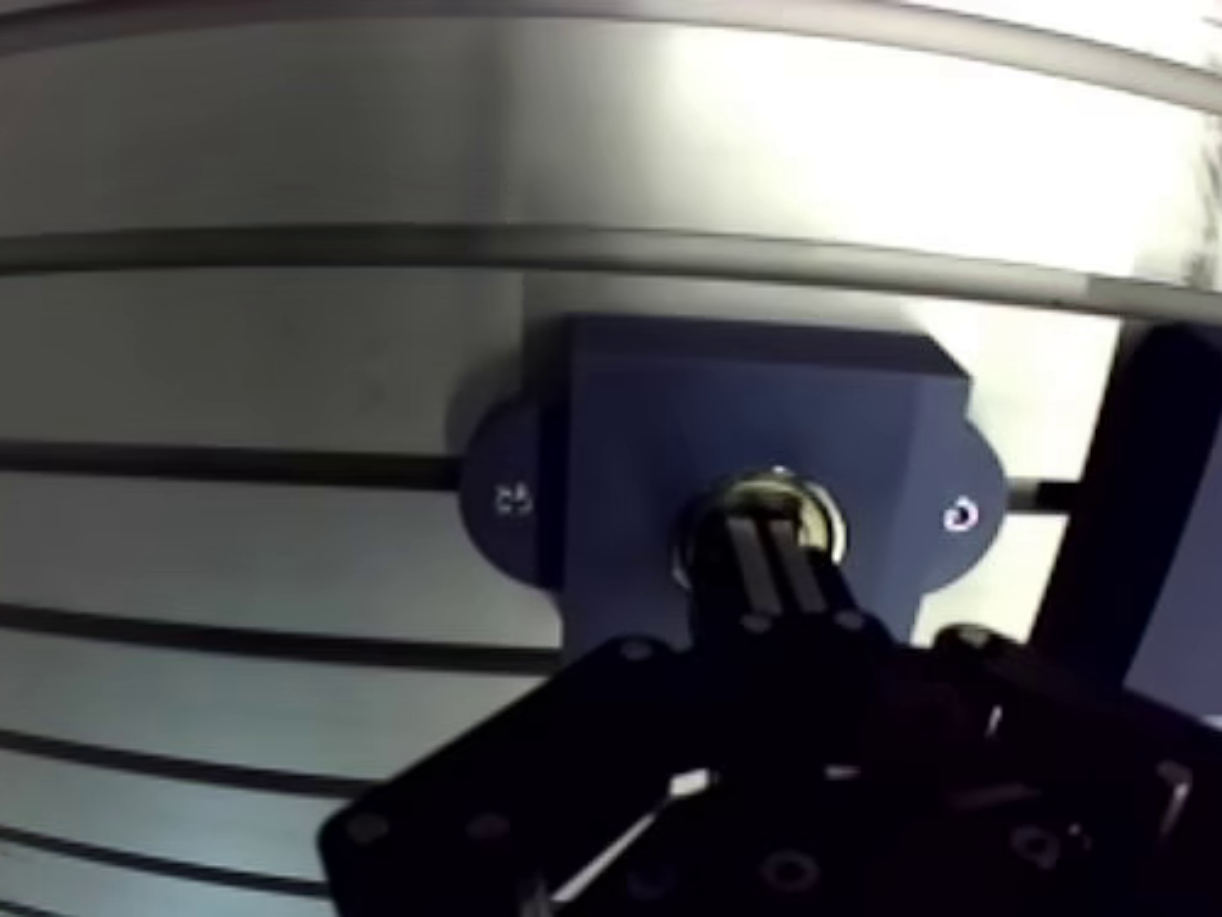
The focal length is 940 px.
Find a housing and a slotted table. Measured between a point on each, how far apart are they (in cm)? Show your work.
Housing: pixel (759, 391), depth ≈ 16.5 cm
Slotted table: pixel (174, 342), depth ≈ 18.6 cm
Gap across the image ≈ 12.0 cm
Depth gap = 18.6 − 16.5 = 2.1 cm
Straight-line distance = √(gap across the image² + depth gap²) = √(12.0² + 2.1²) = 12.2 cm
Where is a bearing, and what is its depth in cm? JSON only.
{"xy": [832, 523], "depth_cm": 17.6}
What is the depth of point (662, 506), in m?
0.175
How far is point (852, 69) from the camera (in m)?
0.161
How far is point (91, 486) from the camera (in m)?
0.202
